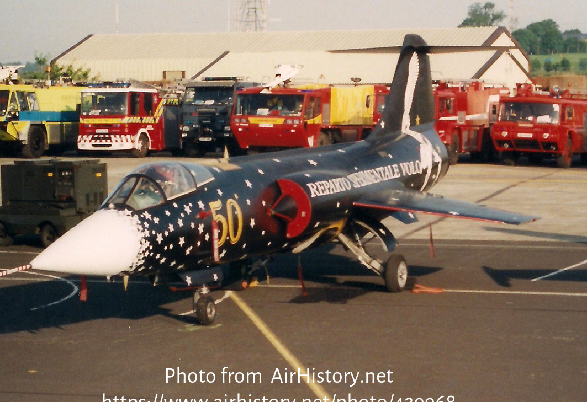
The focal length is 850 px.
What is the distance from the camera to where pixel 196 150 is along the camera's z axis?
40.2 metres

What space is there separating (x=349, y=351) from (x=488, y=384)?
1887 mm

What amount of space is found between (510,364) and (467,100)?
89.8 feet

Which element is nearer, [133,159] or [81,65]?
[133,159]

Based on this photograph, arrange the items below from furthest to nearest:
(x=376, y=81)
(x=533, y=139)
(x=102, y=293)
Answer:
(x=376, y=81) > (x=533, y=139) > (x=102, y=293)

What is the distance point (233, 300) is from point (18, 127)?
1055 inches

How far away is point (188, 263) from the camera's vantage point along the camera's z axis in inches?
437

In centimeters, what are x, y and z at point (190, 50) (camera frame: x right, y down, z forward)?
(-898, -1318, 7456)

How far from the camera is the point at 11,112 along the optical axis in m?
37.1

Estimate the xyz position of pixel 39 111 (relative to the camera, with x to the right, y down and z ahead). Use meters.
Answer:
(-11.54, -4.07, 38.63)

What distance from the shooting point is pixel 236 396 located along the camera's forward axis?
28.3 feet

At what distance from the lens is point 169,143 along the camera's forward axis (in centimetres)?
4091

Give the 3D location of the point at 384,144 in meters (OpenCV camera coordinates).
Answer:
(1.67, -1.05, 15.82)

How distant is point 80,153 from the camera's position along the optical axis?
42141 mm

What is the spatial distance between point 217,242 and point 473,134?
27062 millimetres

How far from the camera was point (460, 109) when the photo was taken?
3560 centimetres

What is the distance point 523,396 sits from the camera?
28.1 feet

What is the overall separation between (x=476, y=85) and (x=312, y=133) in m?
7.71

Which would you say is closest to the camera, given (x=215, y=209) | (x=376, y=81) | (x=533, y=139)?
(x=215, y=209)

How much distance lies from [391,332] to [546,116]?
24.8 meters

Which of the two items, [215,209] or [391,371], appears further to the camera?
[215,209]

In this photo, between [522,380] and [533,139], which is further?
[533,139]

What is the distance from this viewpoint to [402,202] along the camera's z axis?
1364cm
